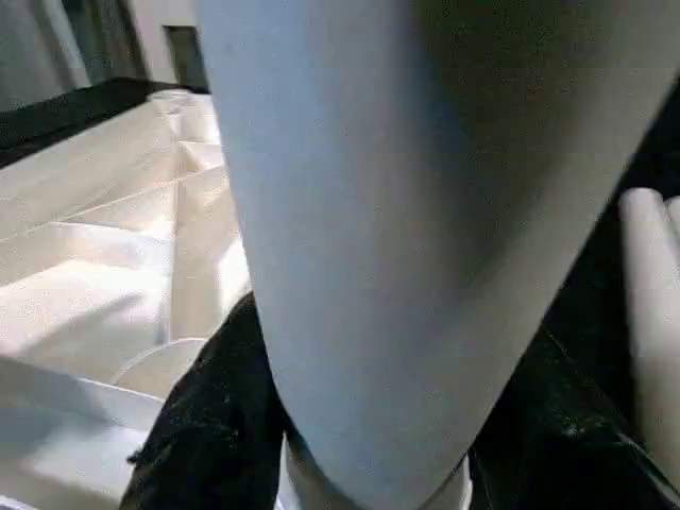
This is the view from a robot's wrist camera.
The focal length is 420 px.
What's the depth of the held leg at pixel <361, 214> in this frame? 4.5 centimetres
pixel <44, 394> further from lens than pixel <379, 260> Yes
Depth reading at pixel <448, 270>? 4.8 centimetres
